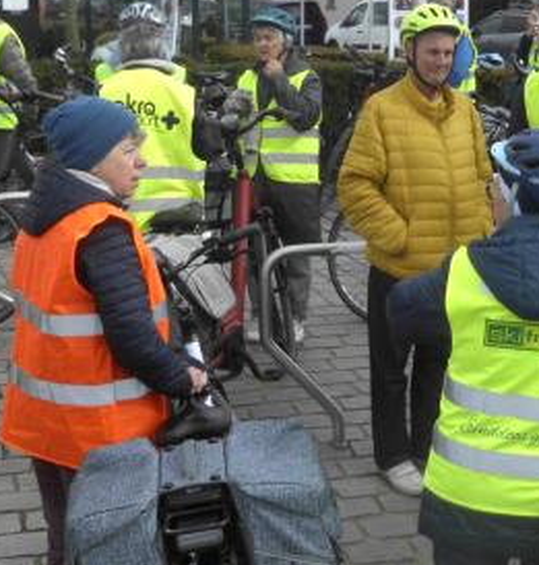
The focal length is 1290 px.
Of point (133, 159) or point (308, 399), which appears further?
point (308, 399)

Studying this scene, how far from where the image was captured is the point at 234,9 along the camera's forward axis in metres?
22.1

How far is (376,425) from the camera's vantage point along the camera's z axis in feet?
18.0

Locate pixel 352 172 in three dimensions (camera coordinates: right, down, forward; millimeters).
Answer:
(327, -437, 5084)

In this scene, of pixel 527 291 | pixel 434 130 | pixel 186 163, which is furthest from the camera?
pixel 186 163

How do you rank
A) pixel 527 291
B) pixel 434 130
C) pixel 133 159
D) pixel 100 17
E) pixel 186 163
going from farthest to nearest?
pixel 100 17
pixel 186 163
pixel 434 130
pixel 133 159
pixel 527 291

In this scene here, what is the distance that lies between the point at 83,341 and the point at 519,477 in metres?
1.20

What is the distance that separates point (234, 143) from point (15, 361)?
3308 mm

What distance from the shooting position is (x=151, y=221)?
623 centimetres

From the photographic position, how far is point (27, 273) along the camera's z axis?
3.50 metres

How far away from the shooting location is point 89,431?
3.54 metres

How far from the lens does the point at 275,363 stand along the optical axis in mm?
6880

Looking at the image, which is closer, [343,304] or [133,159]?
[133,159]

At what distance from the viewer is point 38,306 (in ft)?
11.3

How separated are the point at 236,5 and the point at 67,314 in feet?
63.5

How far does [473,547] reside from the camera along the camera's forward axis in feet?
9.91

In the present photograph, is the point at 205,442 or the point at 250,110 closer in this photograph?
the point at 205,442

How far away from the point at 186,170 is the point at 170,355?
2915 millimetres

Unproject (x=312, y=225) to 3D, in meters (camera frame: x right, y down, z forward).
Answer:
(0.25, -0.32, 7.28)

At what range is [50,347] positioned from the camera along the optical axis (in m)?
3.48

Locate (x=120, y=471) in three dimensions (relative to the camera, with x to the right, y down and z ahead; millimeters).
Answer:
(-362, 461, 3207)

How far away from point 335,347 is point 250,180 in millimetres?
1141

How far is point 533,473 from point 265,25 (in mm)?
4521
